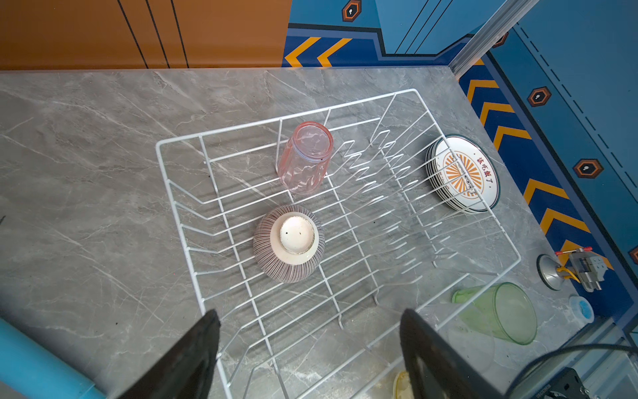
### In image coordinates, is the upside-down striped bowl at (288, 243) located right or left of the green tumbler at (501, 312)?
Left

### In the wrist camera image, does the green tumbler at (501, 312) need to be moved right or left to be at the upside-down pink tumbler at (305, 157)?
Left

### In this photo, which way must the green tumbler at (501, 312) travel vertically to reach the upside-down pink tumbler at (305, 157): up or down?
Up

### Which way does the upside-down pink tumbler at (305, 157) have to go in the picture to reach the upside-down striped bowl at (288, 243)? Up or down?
Down

